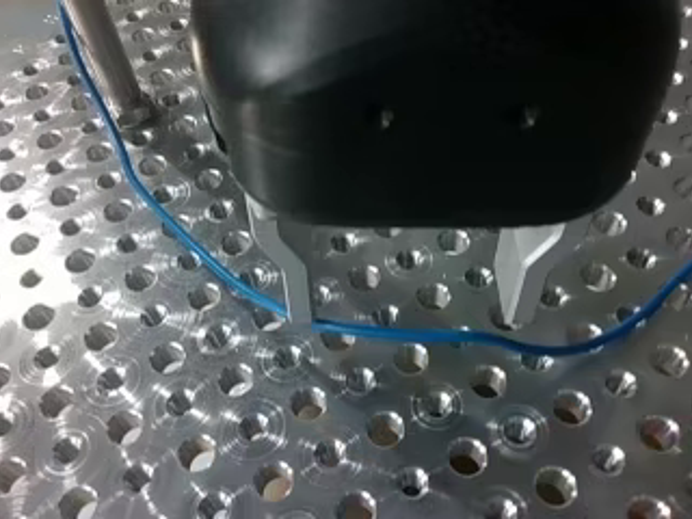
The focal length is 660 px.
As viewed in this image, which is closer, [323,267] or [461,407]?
[461,407]

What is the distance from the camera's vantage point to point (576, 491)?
144mm

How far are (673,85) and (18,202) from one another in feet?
0.710

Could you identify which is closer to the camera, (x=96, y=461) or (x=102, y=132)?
(x=96, y=461)

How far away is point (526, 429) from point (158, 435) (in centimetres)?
8.9

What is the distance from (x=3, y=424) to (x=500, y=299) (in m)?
0.129

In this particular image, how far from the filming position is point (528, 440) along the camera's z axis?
152 mm

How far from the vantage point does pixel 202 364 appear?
0.171 meters

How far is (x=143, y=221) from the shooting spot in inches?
7.95

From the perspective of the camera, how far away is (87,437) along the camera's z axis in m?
0.161

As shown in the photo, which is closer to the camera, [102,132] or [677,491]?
[677,491]

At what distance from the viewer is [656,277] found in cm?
17.6

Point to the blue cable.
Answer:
(416, 334)

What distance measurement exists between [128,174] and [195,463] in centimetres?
10.0

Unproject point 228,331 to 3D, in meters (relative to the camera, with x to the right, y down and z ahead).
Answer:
(-0.031, 0.019, 0.176)

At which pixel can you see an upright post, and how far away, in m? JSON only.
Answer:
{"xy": [107, 59], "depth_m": 0.206}

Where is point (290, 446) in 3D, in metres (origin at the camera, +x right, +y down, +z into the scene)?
(-0.013, 0.045, 0.155)

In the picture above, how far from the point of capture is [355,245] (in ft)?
0.623

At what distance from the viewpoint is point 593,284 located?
0.581ft
